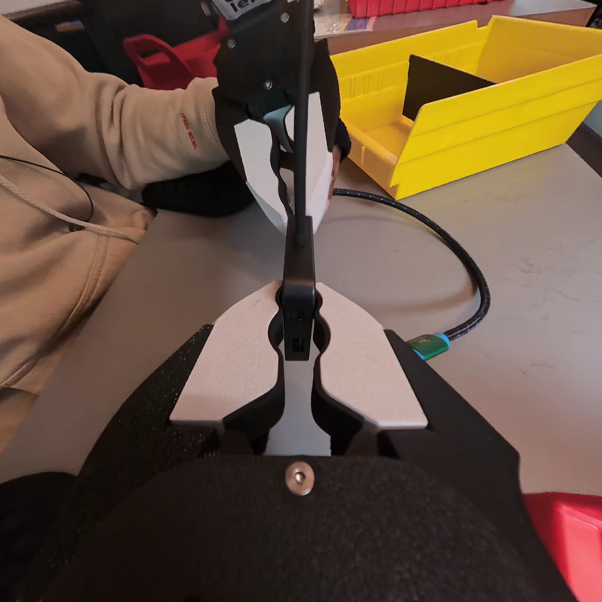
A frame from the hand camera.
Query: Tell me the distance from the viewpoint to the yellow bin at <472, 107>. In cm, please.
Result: Roughly 24.1 centimeters
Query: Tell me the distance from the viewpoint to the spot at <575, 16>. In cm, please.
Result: Roughly 51.1 centimeters
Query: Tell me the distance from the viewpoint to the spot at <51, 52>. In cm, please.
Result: Roughly 27.8 centimeters
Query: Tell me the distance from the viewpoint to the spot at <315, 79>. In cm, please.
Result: Roughly 17.2 centimeters
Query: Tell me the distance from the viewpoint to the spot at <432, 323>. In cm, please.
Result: Roughly 21.6 centimeters
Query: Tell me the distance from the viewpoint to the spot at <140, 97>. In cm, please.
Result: Roughly 30.1 centimeters
